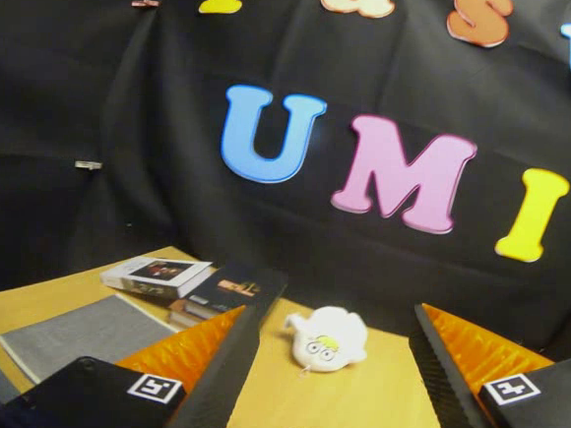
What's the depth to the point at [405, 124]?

80.3 cm

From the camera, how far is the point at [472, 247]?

79.7 cm

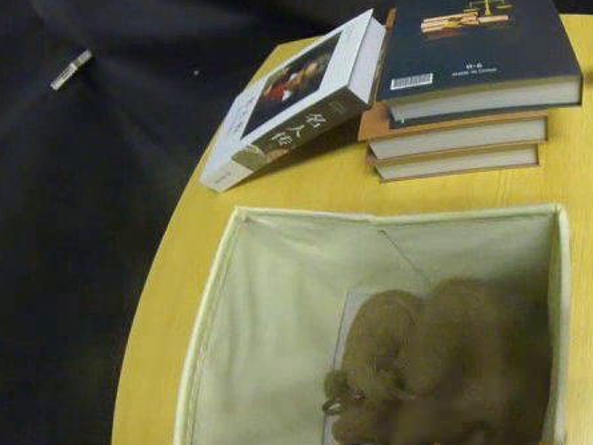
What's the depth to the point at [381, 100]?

35.8 cm

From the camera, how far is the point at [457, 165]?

41.0 cm

